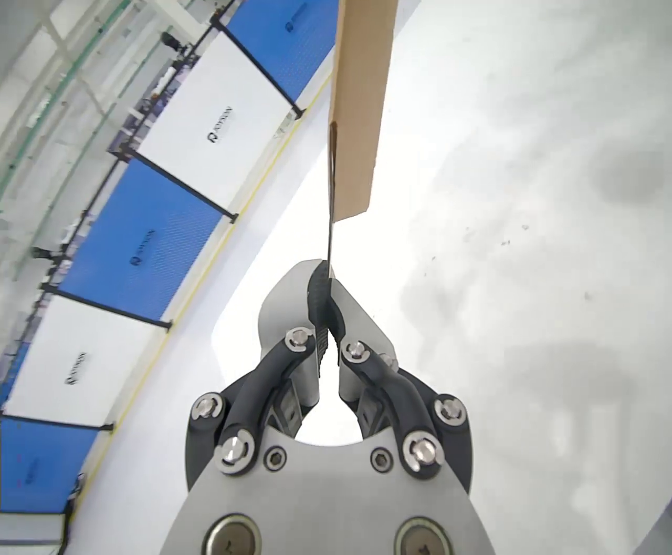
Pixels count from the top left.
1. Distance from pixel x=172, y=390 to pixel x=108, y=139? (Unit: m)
4.09 metres.
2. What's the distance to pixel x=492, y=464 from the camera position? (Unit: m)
0.17 metres.
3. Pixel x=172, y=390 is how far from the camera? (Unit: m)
2.06 metres.
